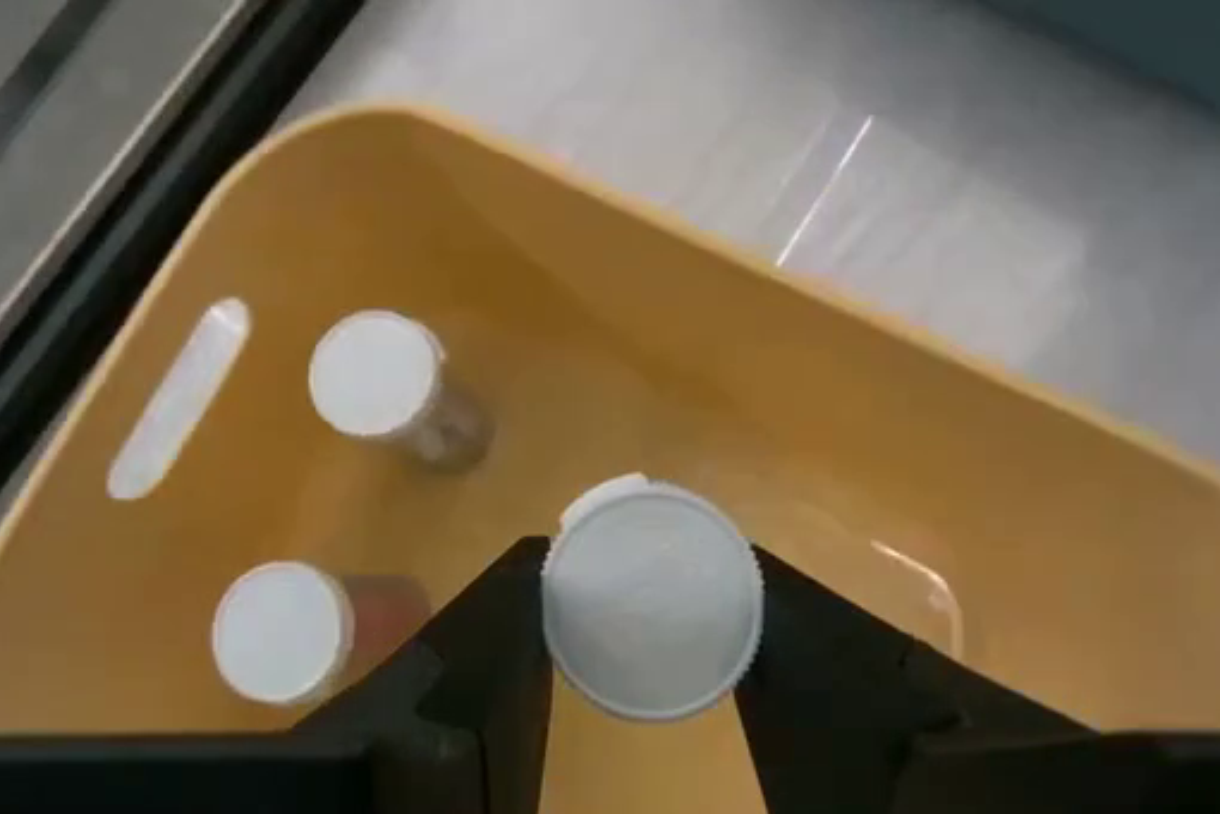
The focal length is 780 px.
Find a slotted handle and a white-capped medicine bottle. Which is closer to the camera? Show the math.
Slotted handle: at (180, 401), depth ≈ 16.2 cm
White-capped medicine bottle: at (654, 599), depth ≈ 8.9 cm
Depths: 8.9 < 16.2
Closer: white-capped medicine bottle
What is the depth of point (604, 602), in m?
0.089
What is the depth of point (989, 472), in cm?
15.1
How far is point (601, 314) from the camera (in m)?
0.181
